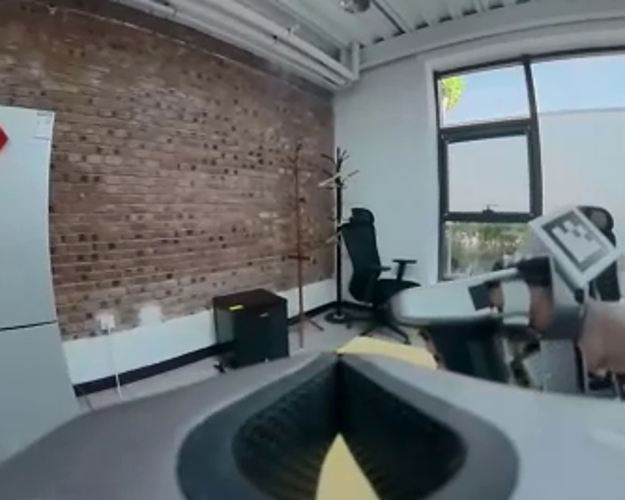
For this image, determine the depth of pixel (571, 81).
The camera is 159.4 centimetres from pixel (571, 81).
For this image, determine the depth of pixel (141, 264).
The camera is 174.9 centimetres from pixel (141, 264).
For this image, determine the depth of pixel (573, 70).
The camera is 155.8 centimetres from pixel (573, 70).
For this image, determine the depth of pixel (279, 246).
The camera is 263.1 centimetres from pixel (279, 246).
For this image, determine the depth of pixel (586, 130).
The camera is 160.2 centimetres from pixel (586, 130).
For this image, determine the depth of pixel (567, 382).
The camera is 14.9 centimetres from pixel (567, 382).
